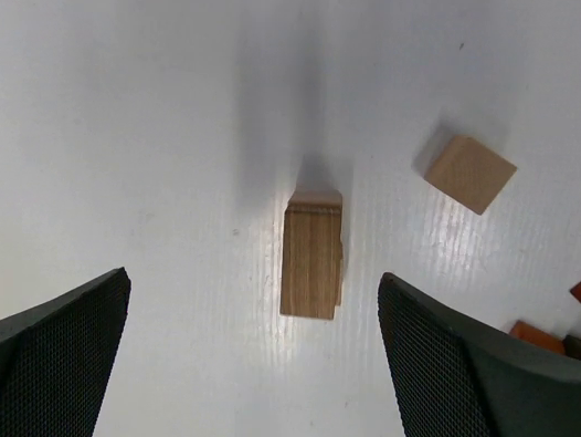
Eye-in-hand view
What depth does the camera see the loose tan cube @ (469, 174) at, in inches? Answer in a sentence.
The loose tan cube @ (469, 174) is at a depth of 8.9 inches.
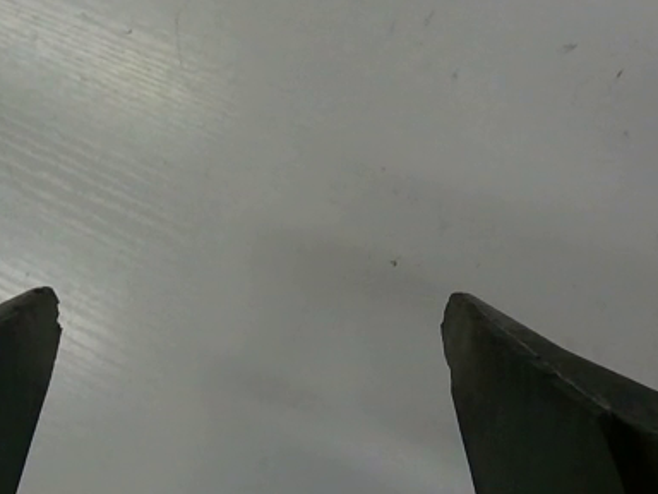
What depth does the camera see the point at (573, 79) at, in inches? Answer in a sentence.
The point at (573, 79) is at a depth of 9.7 inches.
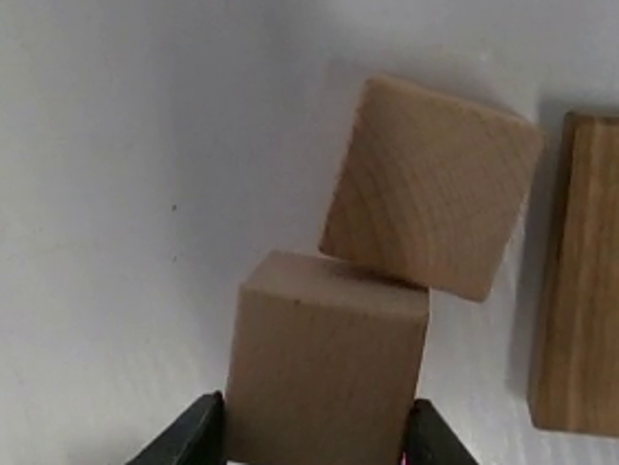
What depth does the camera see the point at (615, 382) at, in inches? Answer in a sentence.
The point at (615, 382) is at a depth of 6.2 inches.
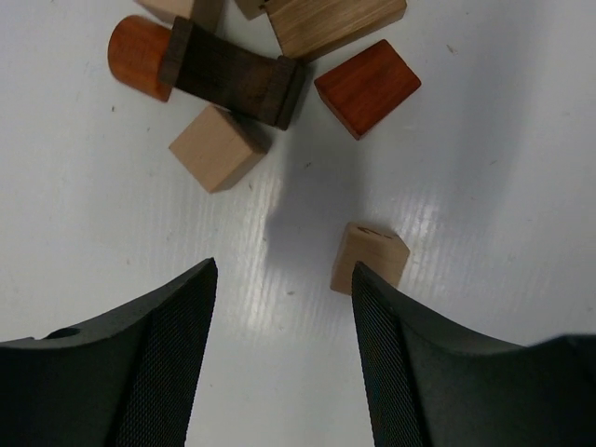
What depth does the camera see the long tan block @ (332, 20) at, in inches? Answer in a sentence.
The long tan block @ (332, 20) is at a depth of 6.5 inches.
